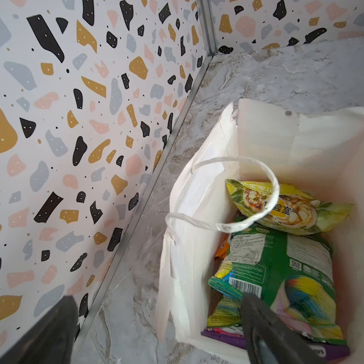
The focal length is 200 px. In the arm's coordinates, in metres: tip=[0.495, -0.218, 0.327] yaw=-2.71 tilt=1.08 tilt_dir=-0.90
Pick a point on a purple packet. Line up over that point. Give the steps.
Purple packet: pixel (225, 336)
Going straight down, the gripper lands at: (233, 319)
Error right in the picture ~ 0.028 m (measured parallel to the ground, though from here the point appears left of the landing spot)
Error up in the picture ~ -0.011 m
Picture right, in the arm's axes = (cos(yaw), sin(yaw)) = (cos(-2.71), sin(-2.71)) = (-0.908, -0.418)
Picture up, in the arm's axes = (-sin(yaw), cos(yaw)) = (0.418, -0.908)
Move = error right * picture right + error up * picture up = 0.028 * (-0.908, -0.418) + (-0.011) * (0.418, -0.908) = (-0.030, -0.002) m
Goal = tip + move = (0.495, -0.218) + (-0.030, -0.002) = (0.465, -0.220) m
Length of the move = sqrt((-0.030)**2 + (-0.002)**2) = 0.030 m
Lined up before the move (within 0.02 m)? 0.030 >= 0.02, so no
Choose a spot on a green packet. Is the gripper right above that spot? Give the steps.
Green packet: pixel (281, 267)
Going straight down, the gripper lands at: (233, 319)
Error right in the picture ~ 0.075 m
Error up in the picture ~ 0.047 m
Picture right, in the arm's axes = (cos(yaw), sin(yaw)) = (cos(-2.71), sin(-2.71)) = (-0.908, -0.418)
Picture up, in the arm's axes = (-sin(yaw), cos(yaw)) = (0.418, -0.908)
Move = error right * picture right + error up * picture up = 0.075 * (-0.908, -0.418) + 0.047 * (0.418, -0.908) = (-0.048, -0.074) m
Goal = tip + move = (0.495, -0.218) + (-0.048, -0.074) = (0.447, -0.292) m
Length of the move = sqrt((-0.048)**2 + (-0.074)**2) = 0.088 m
Lined up (within 0.02 m)? 0.088 >= 0.02, so no
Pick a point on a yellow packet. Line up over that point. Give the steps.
Yellow packet: pixel (290, 208)
Going straight down, the gripper lands at: (233, 319)
Error right in the picture ~ 0.102 m
Error up in the picture ~ 0.106 m
Picture right, in the arm's axes = (cos(yaw), sin(yaw)) = (cos(-2.71), sin(-2.71)) = (-0.908, -0.418)
Picture up, in the arm's axes = (-sin(yaw), cos(yaw)) = (0.418, -0.908)
Move = error right * picture right + error up * picture up = 0.102 * (-0.908, -0.418) + 0.106 * (0.418, -0.908) = (-0.048, -0.139) m
Goal = tip + move = (0.495, -0.218) + (-0.048, -0.139) = (0.447, -0.357) m
Length of the move = sqrt((-0.048)**2 + (-0.139)**2) = 0.147 m
Lined up before the move (within 0.02 m)? 0.147 >= 0.02, so no
